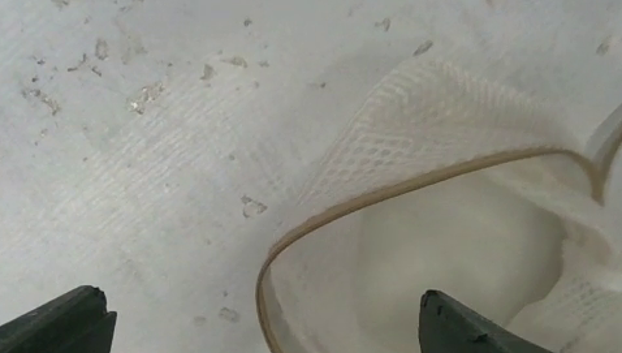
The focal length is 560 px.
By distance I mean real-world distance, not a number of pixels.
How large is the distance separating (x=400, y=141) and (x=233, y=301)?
140 mm

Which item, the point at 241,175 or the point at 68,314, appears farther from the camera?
the point at 241,175

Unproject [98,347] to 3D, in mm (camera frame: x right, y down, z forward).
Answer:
(-53, 42, 133)

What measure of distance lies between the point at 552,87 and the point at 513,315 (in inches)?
4.91

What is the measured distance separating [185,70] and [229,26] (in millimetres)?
32

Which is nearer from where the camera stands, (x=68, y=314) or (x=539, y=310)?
(x=68, y=314)

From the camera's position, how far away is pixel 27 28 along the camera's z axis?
0.289 metres

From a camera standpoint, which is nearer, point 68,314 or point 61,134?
point 68,314

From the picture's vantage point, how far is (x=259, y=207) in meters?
0.299

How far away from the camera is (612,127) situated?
31.5 cm

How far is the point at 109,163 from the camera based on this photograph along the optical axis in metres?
0.293

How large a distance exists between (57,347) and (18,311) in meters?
0.212

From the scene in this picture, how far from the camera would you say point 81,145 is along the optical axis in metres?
0.291

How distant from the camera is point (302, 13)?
30.1cm

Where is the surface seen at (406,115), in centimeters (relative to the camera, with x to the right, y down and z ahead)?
(3.6, -2.3, 21.9)

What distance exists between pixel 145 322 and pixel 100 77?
0.131 m

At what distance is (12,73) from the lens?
0.946 ft

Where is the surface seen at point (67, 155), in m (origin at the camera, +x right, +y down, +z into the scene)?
(-0.128, -0.011, 0.291)

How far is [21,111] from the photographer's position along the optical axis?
0.289 m

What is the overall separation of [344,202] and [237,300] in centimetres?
12.9

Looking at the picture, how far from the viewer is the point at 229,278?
0.299 metres
